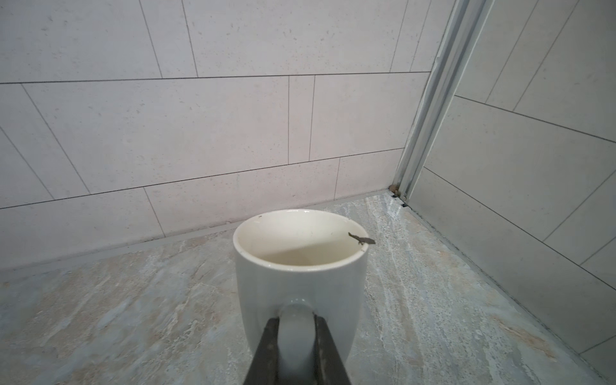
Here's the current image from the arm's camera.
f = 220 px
Tell me which of the spot at (281,292) and the spot at (361,206) is more distant from the lens. spot at (361,206)
What depth does the camera see the spot at (376,338) at (metres)? Number only. 0.231
Can you see whether the spot at (321,349) or the spot at (494,58) is farther from the camera? spot at (494,58)
Please verify whether the lens is less than 0.1 m from the spot at (321,233). no
Could you estimate how far the spot at (289,115) is from the camera (metres)? Number only. 0.317
distance the spot at (289,115) and the spot at (494,58)
(Unit: metres) Number only. 0.291
